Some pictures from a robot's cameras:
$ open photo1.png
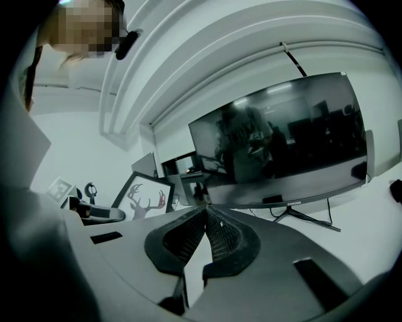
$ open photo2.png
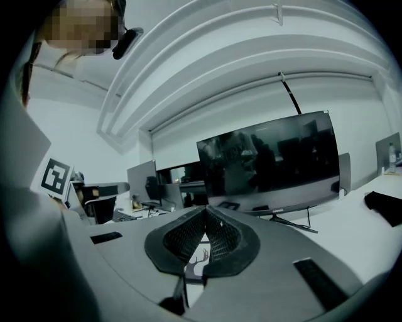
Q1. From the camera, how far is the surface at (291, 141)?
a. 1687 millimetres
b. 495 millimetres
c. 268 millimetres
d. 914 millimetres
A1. c

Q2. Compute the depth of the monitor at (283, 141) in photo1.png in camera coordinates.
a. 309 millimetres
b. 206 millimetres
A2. b

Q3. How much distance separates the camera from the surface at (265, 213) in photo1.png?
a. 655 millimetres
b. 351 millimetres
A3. b

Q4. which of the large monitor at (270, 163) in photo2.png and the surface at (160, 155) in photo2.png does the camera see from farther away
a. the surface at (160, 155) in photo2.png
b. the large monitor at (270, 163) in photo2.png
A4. a

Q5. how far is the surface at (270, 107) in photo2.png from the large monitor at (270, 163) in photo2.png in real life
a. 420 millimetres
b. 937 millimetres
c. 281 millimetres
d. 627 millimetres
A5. d

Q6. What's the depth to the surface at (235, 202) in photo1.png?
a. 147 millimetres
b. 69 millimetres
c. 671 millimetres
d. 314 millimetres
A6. d

